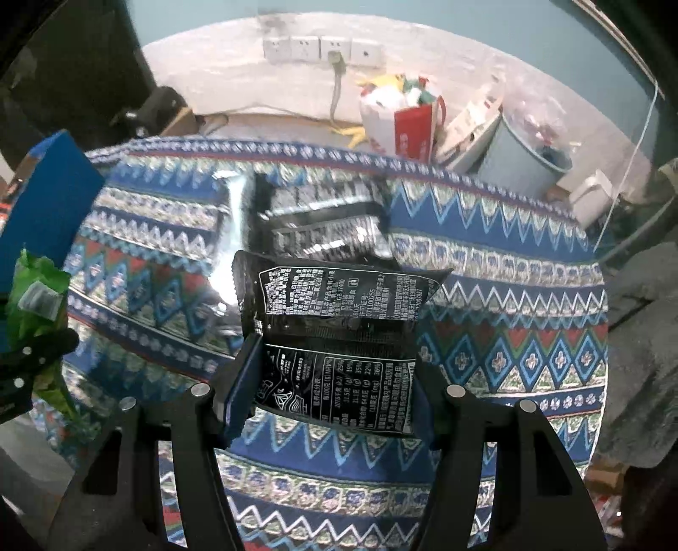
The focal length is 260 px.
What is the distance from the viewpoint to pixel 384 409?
8.8cm

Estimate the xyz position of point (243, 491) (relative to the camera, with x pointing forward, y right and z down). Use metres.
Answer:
(0.136, -0.063, 0.161)

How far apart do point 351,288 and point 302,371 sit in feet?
0.126

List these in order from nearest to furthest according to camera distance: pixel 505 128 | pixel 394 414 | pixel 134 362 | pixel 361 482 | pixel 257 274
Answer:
1. pixel 394 414
2. pixel 257 274
3. pixel 361 482
4. pixel 134 362
5. pixel 505 128

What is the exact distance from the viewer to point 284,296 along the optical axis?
113 millimetres

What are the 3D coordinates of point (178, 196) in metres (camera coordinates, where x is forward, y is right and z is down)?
(0.230, -0.155, -0.080)

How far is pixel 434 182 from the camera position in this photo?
0.216 m

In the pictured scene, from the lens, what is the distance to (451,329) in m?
0.192

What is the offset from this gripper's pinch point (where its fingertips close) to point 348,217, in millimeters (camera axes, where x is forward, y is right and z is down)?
(50, 13, -76)

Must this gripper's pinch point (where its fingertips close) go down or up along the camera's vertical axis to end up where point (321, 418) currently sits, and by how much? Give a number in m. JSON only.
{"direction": "down", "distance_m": 0.020}

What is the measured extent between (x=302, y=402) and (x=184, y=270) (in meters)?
0.174

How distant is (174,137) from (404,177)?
0.872 ft

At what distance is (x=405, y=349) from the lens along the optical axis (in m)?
0.090

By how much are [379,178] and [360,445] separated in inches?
8.11

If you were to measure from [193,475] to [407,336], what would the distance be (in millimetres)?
82

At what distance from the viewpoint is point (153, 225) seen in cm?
22.0

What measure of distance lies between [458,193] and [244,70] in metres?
0.808

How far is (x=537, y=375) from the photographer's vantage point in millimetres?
163

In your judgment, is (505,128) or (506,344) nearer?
(506,344)

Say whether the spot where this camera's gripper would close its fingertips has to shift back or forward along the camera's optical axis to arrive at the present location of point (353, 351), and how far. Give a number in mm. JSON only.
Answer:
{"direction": "back", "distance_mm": 34}

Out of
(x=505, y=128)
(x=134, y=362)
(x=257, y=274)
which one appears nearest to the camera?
(x=257, y=274)

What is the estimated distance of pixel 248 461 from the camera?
5.92 inches

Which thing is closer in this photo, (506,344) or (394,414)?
(394,414)

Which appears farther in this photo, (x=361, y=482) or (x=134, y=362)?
(x=134, y=362)

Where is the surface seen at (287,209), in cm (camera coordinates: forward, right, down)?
(19.2, -3.1, -4.9)

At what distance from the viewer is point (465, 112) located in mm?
543

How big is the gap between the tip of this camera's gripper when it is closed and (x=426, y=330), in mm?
101
